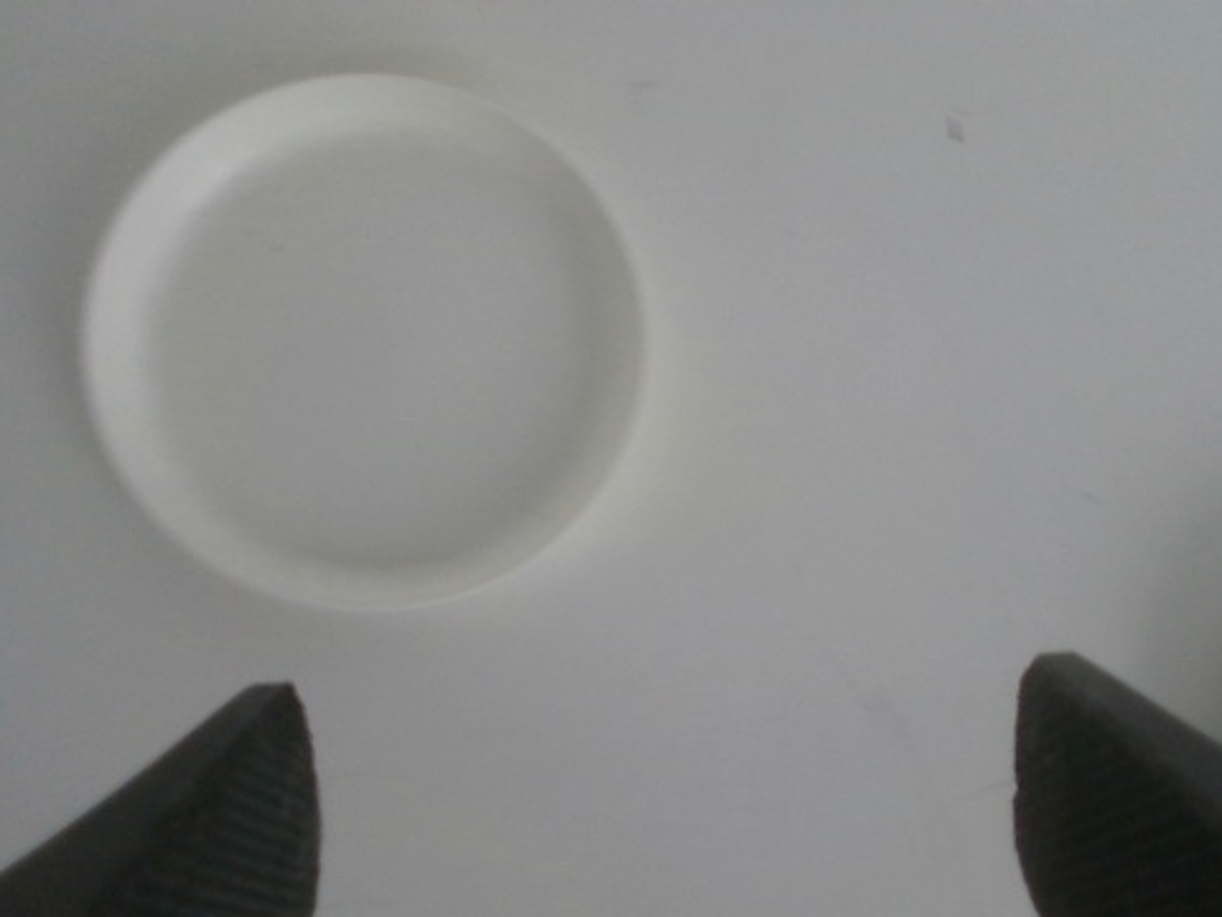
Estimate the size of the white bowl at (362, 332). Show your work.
Actual size ~ 19.0 cm
Edges: (171, 150), (556, 536)
Apparent size = sqrt((556 - 171)**2 + (536 - 150)**2) = 545 px
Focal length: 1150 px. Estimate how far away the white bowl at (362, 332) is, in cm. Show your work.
Depth = focal length * actual size / apparent size = 1150 * 19.0 / 545 = 40.1 cm
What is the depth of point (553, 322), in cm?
39.2
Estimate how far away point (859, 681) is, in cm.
36.6
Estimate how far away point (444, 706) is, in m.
0.37
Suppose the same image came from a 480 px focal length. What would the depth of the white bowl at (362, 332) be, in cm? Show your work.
Depth = focal length * actual size / apparent size = 480 * 19.0 / 545 = 16.7 cm
